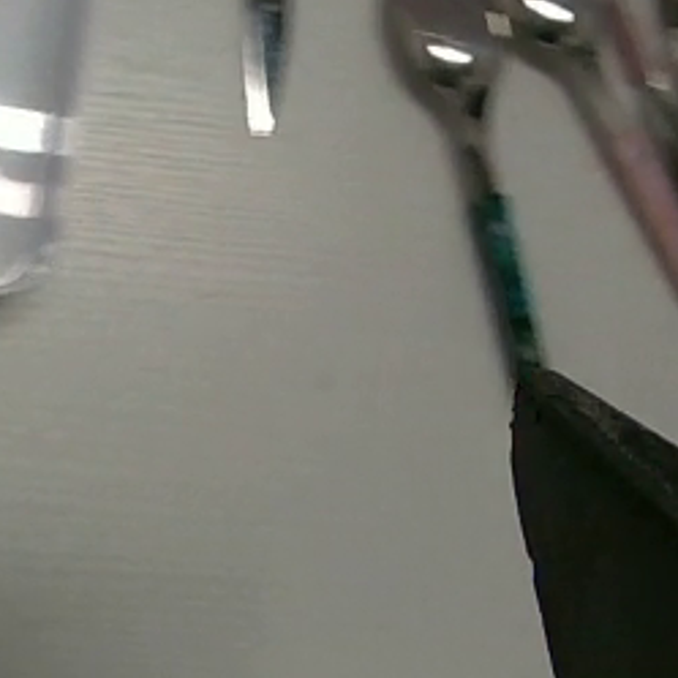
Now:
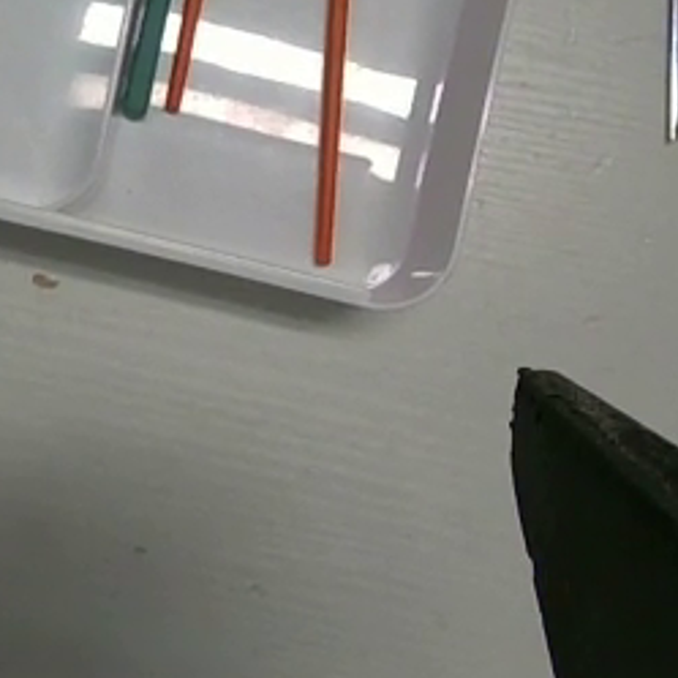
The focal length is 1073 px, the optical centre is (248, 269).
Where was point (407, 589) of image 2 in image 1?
[58, 562]
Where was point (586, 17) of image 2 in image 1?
[172, 32]
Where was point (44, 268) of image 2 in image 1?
out of view
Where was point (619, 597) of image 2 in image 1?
on the gripper
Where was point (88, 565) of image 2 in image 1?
out of view
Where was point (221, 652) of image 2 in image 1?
out of view
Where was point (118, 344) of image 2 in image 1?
out of view
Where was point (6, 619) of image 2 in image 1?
out of view
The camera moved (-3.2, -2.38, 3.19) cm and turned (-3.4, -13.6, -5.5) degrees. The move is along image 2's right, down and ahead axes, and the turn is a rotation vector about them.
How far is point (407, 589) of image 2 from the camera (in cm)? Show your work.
In image 1: (58, 562)
Lens distortion: small
Corrected for the turn = (58, 562) rotated by (3.4, 13.6, 5.5) degrees = (292, 483)
Shift in x = 292 - 407 = -115 px
Pixels from centre = 292 - 248 = 44 px
Depth = (focal length × move right - pixels from centre × move ahead) / shift = (1073 × (-3.2) - 44 × 3.19) / (-115) = (-3433.6 - 140.36) / (-115) = -3573.96 / (-115) = 31.1 cm
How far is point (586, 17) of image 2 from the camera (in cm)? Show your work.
In image 1: (172, 32)
Lens distortion: small
Corrected for the turn = (172, 32) rotated by (3.4, 13.6, 5.5) degrees = (456, -34)
Shift in x = 456 - 586 = -130 px
Pixels from centre = 456 - 248 = 208 px
Depth = (focal length × move right - pixels from centre × move ahead) / shift = (1073 × (-3.2) - 208 × 3.19) / (-130) = (-3433.6 - 663.52) / (-130) = -4097.12 / (-130) = 31.5 cm
